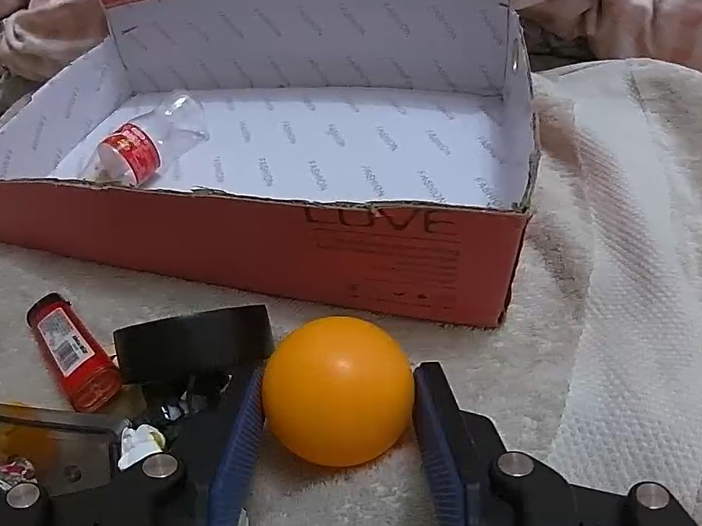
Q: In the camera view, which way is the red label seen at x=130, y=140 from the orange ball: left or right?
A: left
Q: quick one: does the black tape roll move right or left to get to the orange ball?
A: right
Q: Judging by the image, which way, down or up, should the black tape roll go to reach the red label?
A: up
